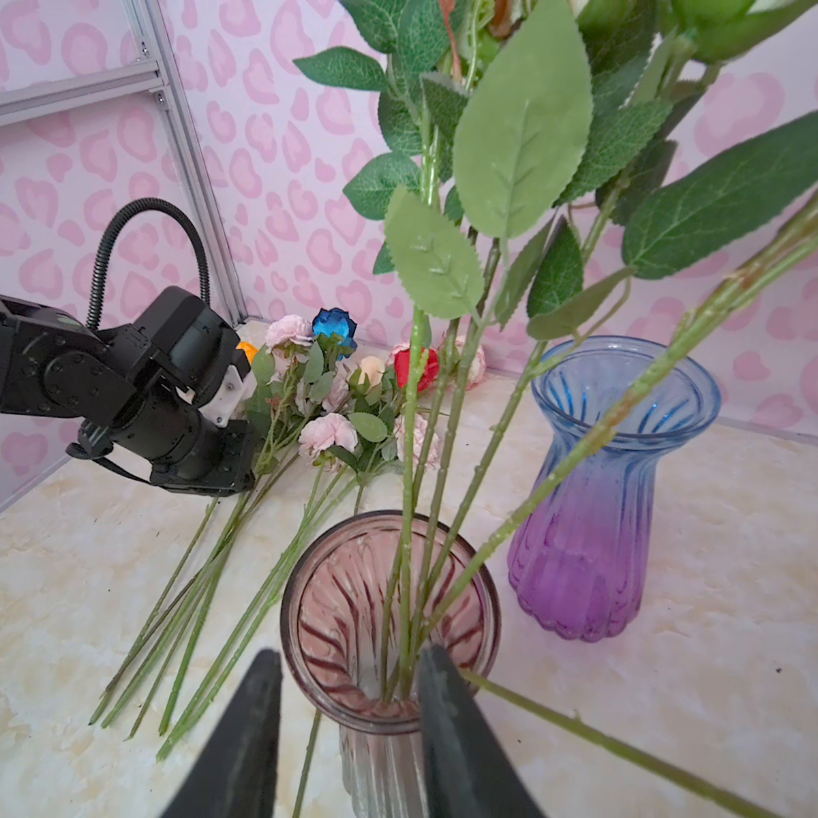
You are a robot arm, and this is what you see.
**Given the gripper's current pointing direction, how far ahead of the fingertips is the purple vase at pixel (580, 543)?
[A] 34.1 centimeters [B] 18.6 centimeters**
B

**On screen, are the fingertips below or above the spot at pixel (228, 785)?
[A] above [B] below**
A

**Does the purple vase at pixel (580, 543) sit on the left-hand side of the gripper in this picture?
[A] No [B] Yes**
A

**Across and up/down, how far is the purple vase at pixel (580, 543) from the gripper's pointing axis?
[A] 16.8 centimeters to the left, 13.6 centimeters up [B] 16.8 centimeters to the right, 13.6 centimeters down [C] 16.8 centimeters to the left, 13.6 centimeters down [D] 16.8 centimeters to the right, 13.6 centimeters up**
B

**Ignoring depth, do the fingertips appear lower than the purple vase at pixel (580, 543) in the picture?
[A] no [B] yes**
B

